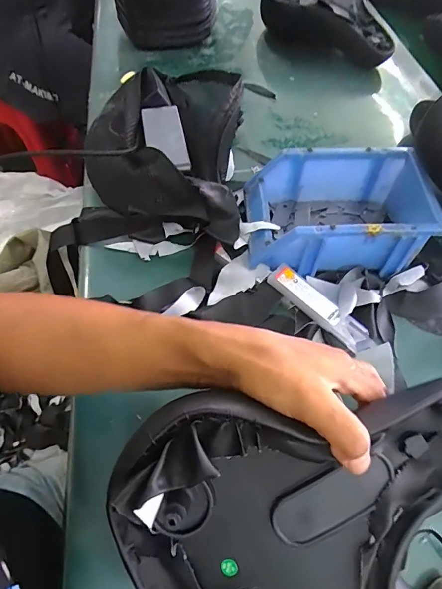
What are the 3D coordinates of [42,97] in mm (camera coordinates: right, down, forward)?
(-523, -577, 1127)

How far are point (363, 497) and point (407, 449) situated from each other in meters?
0.04

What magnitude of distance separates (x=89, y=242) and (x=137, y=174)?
0.10 m

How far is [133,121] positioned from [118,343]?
0.37 metres

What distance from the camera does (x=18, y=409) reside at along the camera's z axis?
655 millimetres

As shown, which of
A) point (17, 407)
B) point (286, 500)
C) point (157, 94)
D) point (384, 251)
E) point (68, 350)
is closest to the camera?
point (286, 500)

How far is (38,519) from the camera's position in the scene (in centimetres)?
37.5

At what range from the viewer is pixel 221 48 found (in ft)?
2.39

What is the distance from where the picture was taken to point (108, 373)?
0.27 meters

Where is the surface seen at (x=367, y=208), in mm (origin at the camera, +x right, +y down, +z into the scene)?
(175, -103, 472)

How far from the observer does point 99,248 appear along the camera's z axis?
44.8cm

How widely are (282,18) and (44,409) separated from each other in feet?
2.58

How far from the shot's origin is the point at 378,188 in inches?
18.25

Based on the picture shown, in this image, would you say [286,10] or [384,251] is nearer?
[384,251]

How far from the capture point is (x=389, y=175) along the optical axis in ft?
1.47

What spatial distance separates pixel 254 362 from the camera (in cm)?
22.6

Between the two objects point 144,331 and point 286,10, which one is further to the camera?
point 286,10

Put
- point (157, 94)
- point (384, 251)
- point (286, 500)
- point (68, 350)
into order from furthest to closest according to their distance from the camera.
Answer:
point (157, 94)
point (384, 251)
point (68, 350)
point (286, 500)

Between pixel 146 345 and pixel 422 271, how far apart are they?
0.31m

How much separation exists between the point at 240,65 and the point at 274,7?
14.0cm

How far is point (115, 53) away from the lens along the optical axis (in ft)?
2.37

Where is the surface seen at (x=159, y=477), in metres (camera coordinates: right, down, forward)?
(-0.033, 0.097, 0.205)

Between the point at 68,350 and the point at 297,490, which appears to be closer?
the point at 297,490
